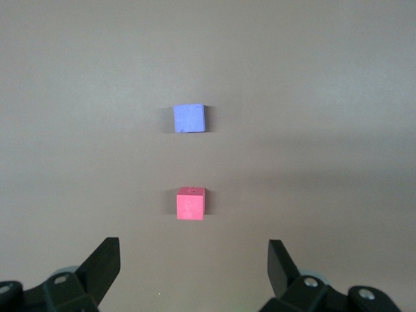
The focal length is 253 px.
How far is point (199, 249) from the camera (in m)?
0.654
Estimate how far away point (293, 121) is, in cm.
58.6
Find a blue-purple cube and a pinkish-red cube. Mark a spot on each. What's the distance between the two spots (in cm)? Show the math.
Blue-purple cube: at (189, 118), depth ≈ 53.9 cm
Pinkish-red cube: at (190, 205), depth ≈ 57.3 cm
Gap across the image ≈ 19.1 cm
Depth gap = 57.3 − 53.9 = 3.4 cm
Total distance = √(gap across the image² + depth gap²) = √(19.1² + 3.4²) = 19.4 cm
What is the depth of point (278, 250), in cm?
13.5
